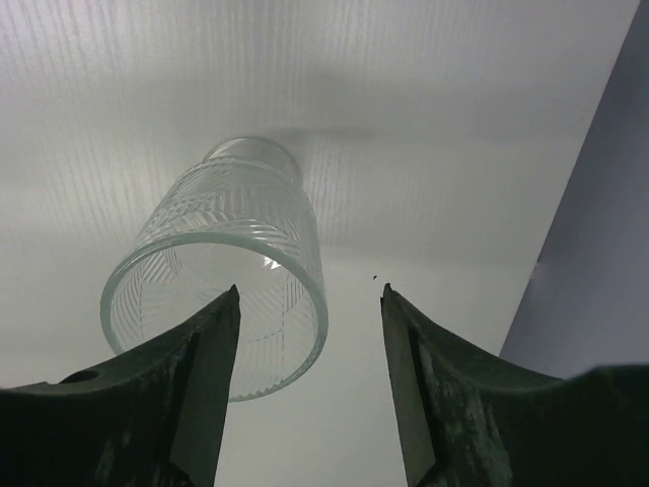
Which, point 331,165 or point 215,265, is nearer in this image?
point 331,165

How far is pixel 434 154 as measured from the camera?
216 mm

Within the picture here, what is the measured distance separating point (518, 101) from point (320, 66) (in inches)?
4.08

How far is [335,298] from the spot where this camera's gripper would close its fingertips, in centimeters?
11.4

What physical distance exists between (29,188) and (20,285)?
0.069m

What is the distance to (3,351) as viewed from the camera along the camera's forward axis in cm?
26.6

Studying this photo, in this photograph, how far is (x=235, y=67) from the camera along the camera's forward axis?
18.7 cm

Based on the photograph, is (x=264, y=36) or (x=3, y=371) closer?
(x=264, y=36)

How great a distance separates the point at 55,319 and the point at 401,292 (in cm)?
22.5

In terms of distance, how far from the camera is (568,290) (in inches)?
10.05

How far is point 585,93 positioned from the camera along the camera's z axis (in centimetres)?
20.4

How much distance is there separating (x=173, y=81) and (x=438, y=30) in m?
0.127

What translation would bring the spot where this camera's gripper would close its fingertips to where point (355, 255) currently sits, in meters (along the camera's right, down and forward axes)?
(0.023, -0.014, 0.096)

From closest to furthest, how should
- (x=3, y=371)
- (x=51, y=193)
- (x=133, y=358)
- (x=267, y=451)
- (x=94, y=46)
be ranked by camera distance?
1. (x=133, y=358)
2. (x=94, y=46)
3. (x=51, y=193)
4. (x=3, y=371)
5. (x=267, y=451)

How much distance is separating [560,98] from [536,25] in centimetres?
4.0

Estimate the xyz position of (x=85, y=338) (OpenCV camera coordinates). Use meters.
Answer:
(-0.162, 0.062, 0.265)

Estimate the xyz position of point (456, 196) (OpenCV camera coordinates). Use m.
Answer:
(0.075, -0.028, 0.230)

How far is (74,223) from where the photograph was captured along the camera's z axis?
8.75 inches

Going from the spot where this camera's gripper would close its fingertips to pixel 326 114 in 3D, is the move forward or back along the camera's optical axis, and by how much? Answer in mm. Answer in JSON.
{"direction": "forward", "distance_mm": 52}

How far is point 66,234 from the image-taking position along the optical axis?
0.739 feet

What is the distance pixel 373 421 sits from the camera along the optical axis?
332 millimetres

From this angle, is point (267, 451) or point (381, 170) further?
point (267, 451)

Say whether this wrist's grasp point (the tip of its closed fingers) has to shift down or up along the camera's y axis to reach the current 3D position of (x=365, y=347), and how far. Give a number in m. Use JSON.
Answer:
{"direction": "down", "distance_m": 0.054}

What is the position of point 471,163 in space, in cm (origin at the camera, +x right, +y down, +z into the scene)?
(8.0, -4.5, 22.0)

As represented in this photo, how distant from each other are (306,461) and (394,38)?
13.37 inches

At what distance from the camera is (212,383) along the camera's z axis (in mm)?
109

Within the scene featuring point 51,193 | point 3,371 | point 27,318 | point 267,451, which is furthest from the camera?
point 267,451
